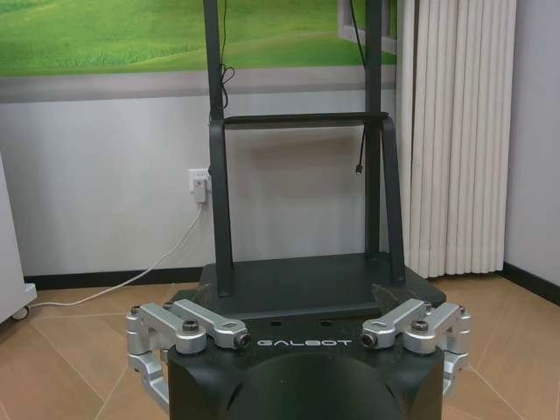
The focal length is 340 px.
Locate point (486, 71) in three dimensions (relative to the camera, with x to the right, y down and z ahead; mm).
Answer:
(690, -469, 1116)

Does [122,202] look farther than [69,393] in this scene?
Yes

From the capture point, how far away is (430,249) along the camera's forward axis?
1.21m

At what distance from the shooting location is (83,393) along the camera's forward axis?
0.74 metres

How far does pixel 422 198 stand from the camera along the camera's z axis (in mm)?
1184

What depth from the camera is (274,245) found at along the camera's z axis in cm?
132.6

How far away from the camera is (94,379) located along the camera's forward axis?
2.585 ft

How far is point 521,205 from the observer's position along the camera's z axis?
1.17 m

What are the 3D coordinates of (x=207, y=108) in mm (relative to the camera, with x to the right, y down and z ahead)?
(-246, -375, 1224)

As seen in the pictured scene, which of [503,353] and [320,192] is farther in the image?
[320,192]

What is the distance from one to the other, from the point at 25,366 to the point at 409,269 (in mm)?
1126

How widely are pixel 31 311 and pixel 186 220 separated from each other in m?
0.59

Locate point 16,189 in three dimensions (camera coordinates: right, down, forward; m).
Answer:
(-0.947, -0.087, 1.233)

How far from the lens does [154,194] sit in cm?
127.0

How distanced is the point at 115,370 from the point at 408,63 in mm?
1228

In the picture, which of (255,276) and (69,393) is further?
(255,276)

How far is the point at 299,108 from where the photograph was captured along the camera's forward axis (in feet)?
4.05

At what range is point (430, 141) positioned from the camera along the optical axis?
114.9 centimetres

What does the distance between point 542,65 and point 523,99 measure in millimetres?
110

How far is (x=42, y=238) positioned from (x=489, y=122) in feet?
5.42

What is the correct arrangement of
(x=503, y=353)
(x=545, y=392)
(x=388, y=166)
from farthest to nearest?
(x=388, y=166)
(x=503, y=353)
(x=545, y=392)

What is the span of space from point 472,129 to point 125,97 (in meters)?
1.20

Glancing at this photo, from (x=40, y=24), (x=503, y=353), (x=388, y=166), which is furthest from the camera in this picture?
(x=40, y=24)
